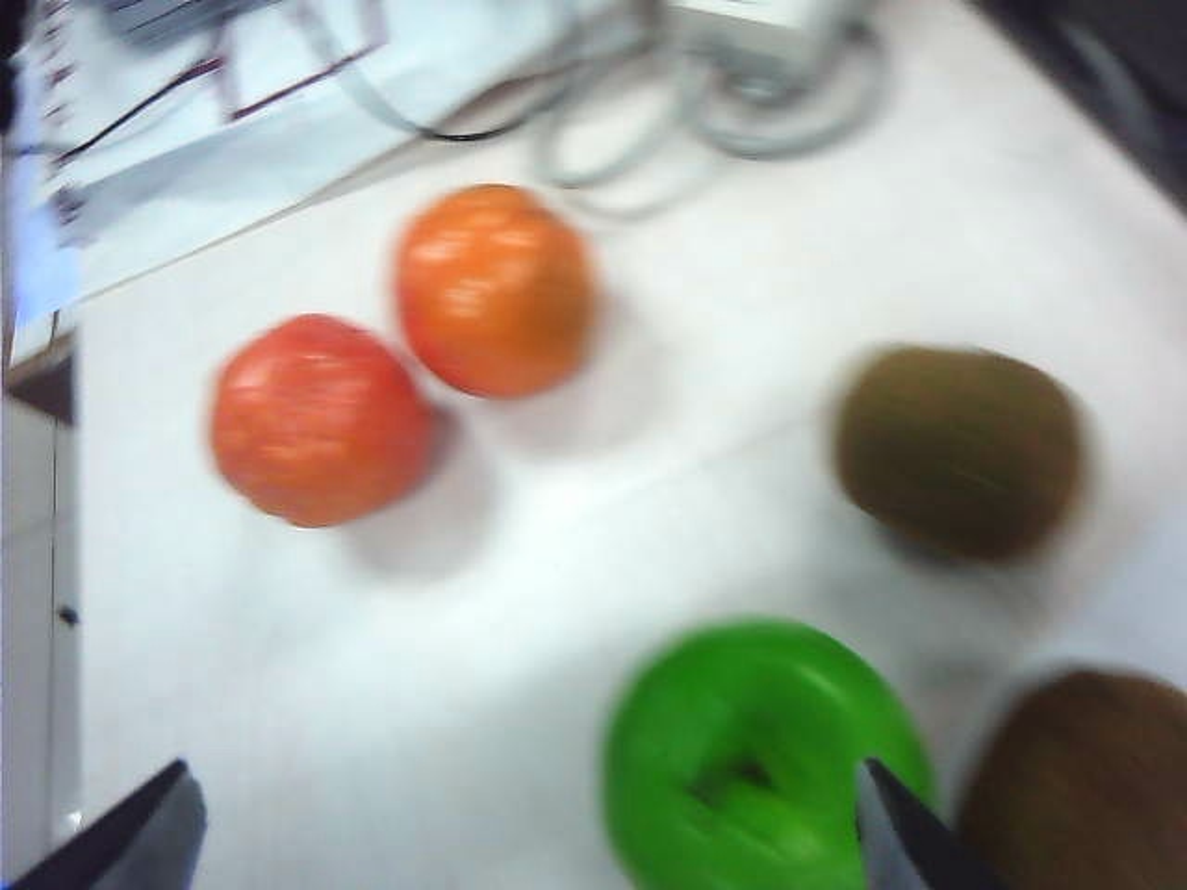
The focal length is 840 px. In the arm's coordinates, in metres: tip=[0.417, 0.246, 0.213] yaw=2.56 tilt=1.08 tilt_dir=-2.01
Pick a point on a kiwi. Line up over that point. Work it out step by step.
Kiwi: pixel (957, 440)
Where the gripper would land: (692, 844)
Error right in the image ~ 0.072 m
Error up in the image ~ 0.098 m
Image right, in the arm's axes = (cos(yaw), sin(yaw)) = (cos(2.56), sin(2.56)) = (-0.836, 0.549)
Image up, in the arm's axes = (-sin(yaw), cos(yaw)) = (-0.549, -0.836)
Move = error right * image right + error up * image up = 0.072 * (-0.836, 0.549) + 0.098 * (-0.549, -0.836) = (-0.114, -0.042) m
New position = tip + move = (0.417, 0.246) + (-0.114, -0.042) = (0.303, 0.204) m
Length of the move = sqrt((-0.114)**2 + (-0.042)**2) = 0.121 m
Lined up already (within 0.02 m)? 0.121 >= 0.02, so no
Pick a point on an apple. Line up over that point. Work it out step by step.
Apple: pixel (744, 731)
Where the gripper would land: (692, 844)
Error right in the image ~ 0.012 m
Error up in the image ~ 0.023 m
Image right, in the arm's axes = (cos(yaw), sin(yaw)) = (cos(2.56), sin(2.56)) = (-0.836, 0.549)
Image up, in the arm's axes = (-sin(yaw), cos(yaw)) = (-0.549, -0.836)
Move = error right * image right + error up * image up = 0.012 * (-0.836, 0.549) + 0.023 * (-0.549, -0.836) = (-0.023, -0.013) m
New position = tip + move = (0.417, 0.246) + (-0.023, -0.013) = (0.394, 0.233) m
Length of the move = sqrt((-0.023)**2 + (-0.013)**2) = 0.026 m
Lined up already (within 0.02 m)? 0.026 >= 0.02, so no
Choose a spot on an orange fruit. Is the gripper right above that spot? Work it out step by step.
Orange fruit: pixel (496, 297)
Where the gripper would land: (692, 844)
Error right in the image ~ -0.061 m
Error up in the image ~ 0.163 m
Image right, in the arm's axes = (cos(yaw), sin(yaw)) = (cos(2.56), sin(2.56)) = (-0.836, 0.549)
Image up, in the arm's axes = (-sin(yaw), cos(yaw)) = (-0.549, -0.836)
Move = error right * image right + error up * image up = -0.061 * (-0.836, 0.549) + 0.163 * (-0.549, -0.836) = (-0.038, -0.170) m
New position = tip + move = (0.417, 0.246) + (-0.038, -0.170) = (0.379, 0.076) m
Length of the move = sqrt((-0.038)**2 + (-0.170)**2) = 0.174 m
Lined up (within 0.02 m)? 0.174 >= 0.02, so no
